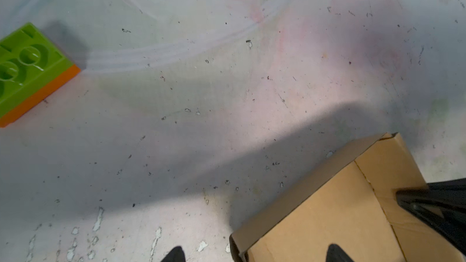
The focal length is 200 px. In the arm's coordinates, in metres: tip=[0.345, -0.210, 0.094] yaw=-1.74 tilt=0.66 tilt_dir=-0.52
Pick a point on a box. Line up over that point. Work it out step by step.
Box: pixel (340, 207)
Going straight down, the gripper lands at: (227, 216)
Error right in the image: about 0.114 m
Error up in the image: about 0.002 m
Image right, in the arm's axes = (cos(yaw), sin(yaw)) = (cos(-1.74), sin(-1.74)) = (-0.168, -0.986)
Image up, in the arm's axes = (-sin(yaw), cos(yaw)) = (0.986, -0.168)
Move = error right * image right + error up * image up = 0.114 * (-0.168, -0.986) + 0.002 * (0.986, -0.168) = (-0.017, -0.113) m
New position = tip + move = (0.345, -0.210) + (-0.017, -0.113) = (0.328, -0.323) m
Distance to move = sqrt((-0.017)^2 + (-0.113)^2) = 0.114 m
Lined up to begin with (within 0.02 m)? 0.114 >= 0.02, so no
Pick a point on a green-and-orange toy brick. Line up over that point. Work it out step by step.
Green-and-orange toy brick: pixel (26, 68)
Going straight down, the gripper lands at: (227, 216)
Error right in the image: about -0.145 m
Error up in the image: about 0.106 m
Image right, in the arm's axes = (cos(yaw), sin(yaw)) = (cos(-1.74), sin(-1.74)) = (-0.168, -0.986)
Image up, in the arm's axes = (-sin(yaw), cos(yaw)) = (0.986, -0.168)
Move = error right * image right + error up * image up = -0.145 * (-0.168, -0.986) + 0.106 * (0.986, -0.168) = (0.129, 0.125) m
New position = tip + move = (0.345, -0.210) + (0.129, 0.125) = (0.474, -0.085) m
Distance to move = sqrt(0.129^2 + 0.125^2) = 0.180 m
Lined up to begin with (within 0.02 m)? 0.180 >= 0.02, so no
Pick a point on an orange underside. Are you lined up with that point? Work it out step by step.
Orange underside: pixel (72, 71)
Going straight down, the gripper lands at: (227, 216)
Error right in the image: about -0.125 m
Error up in the image: about 0.112 m
Image right, in the arm's axes = (cos(yaw), sin(yaw)) = (cos(-1.74), sin(-1.74)) = (-0.168, -0.986)
Image up, in the arm's axes = (-sin(yaw), cos(yaw)) = (0.986, -0.168)
Move = error right * image right + error up * image up = -0.125 * (-0.168, -0.986) + 0.112 * (0.986, -0.168) = (0.131, 0.104) m
New position = tip + move = (0.345, -0.210) + (0.131, 0.104) = (0.476, -0.106) m
Distance to move = sqrt(0.131^2 + 0.104^2) = 0.167 m
Lined up (within 0.02 m)? 0.167 >= 0.02, so no
